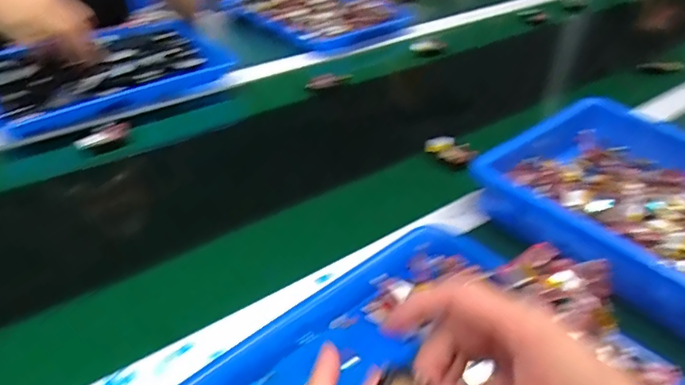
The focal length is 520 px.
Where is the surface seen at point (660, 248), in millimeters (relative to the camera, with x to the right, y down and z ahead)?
(292, 51, 478)

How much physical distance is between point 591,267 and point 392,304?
162 millimetres

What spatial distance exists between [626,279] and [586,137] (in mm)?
232

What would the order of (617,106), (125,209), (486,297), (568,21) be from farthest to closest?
(568,21), (125,209), (617,106), (486,297)

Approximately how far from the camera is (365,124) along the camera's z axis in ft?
4.041

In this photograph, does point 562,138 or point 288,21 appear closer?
point 562,138

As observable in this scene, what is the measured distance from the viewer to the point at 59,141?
25.74 inches

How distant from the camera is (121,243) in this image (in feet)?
3.190

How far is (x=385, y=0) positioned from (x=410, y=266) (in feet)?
2.500

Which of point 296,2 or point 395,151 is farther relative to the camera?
point 395,151

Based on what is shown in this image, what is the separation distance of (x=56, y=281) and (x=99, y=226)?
0.418ft

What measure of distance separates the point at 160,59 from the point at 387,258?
50.3cm

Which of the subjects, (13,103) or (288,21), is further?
(288,21)

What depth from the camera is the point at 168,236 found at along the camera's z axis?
38.39 inches

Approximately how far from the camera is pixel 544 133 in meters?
0.641

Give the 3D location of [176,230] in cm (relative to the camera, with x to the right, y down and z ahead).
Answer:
(-30.8, 7.0, 96.7)

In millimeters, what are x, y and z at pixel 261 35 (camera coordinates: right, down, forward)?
(-152, -292, 969)

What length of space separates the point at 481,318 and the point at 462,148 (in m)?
0.408

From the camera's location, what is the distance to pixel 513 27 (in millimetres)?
1045

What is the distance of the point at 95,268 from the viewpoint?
96.9cm

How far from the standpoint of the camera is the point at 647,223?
0.508m

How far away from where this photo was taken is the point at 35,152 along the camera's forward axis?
25.48 inches

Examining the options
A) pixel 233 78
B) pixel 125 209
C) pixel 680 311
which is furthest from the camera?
pixel 125 209
